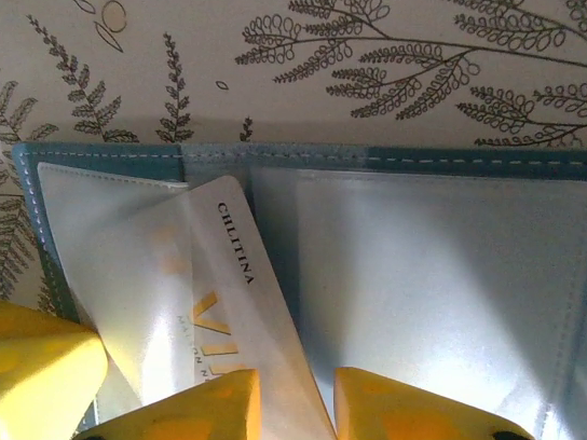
3D dist the spot at <260, 72> to the spot at <12, 170>: 8.8 cm
lens-to-open teal card holder at <427, 283> distance: 9.0 cm
the spot at <260, 72> depth value: 9.5 cm
camera-to-spot at <537, 347> distance: 8.8 cm
measured depth of the spot at <12, 170>: 12.9 cm
the spot at <495, 112> distance from viewpoint: 8.1 cm
estimated depth of the spot at <380, 283>: 9.3 cm
viewer distance to the spot at <333, 232>: 9.5 cm
